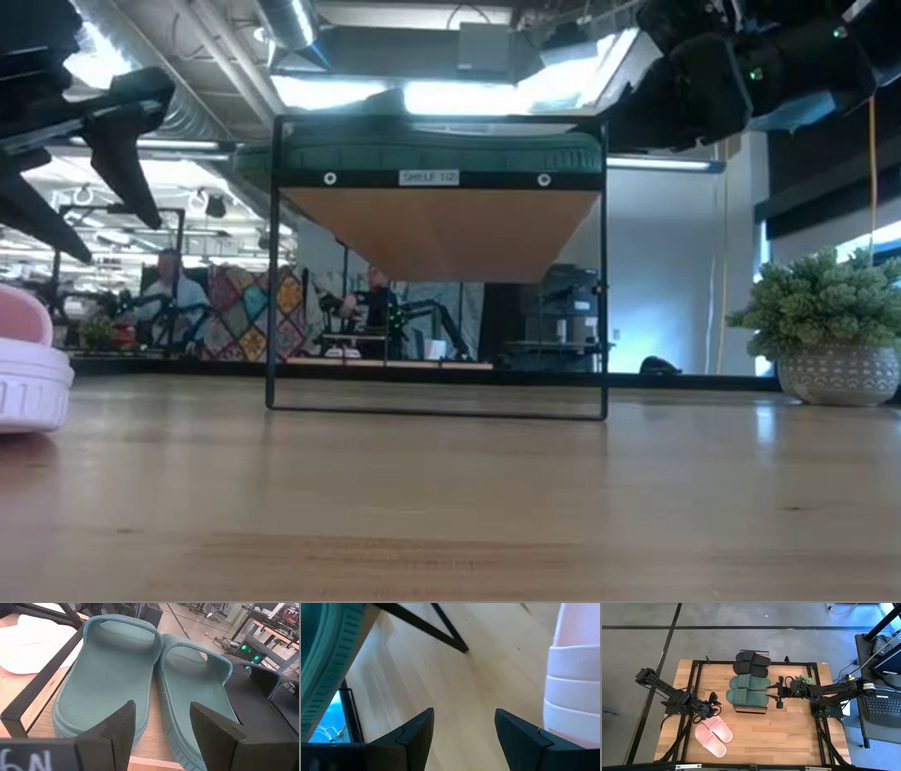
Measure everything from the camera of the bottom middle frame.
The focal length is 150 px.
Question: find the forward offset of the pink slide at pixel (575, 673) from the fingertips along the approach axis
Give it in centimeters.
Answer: 1.4cm.

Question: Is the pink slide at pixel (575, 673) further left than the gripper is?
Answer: nope

